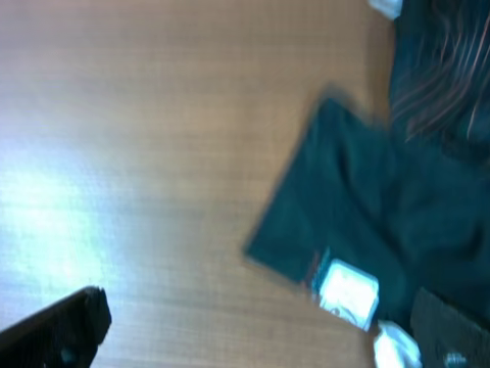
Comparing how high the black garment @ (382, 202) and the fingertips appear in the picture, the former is higher.
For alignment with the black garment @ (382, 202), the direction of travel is right.
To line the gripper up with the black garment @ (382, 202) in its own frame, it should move 93 mm to the right and 49 mm down.
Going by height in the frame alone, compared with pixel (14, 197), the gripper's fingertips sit lower.
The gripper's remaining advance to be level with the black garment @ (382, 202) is 155 mm.
